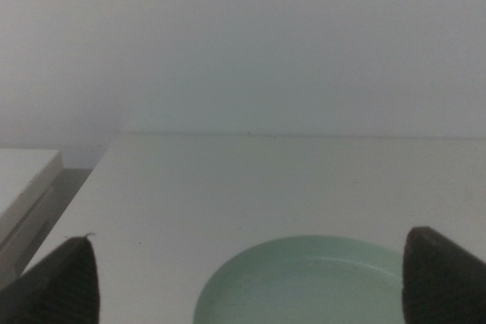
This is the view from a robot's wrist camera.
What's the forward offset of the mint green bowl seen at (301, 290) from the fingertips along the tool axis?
approximately 8.5 in

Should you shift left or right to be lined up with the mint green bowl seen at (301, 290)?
right

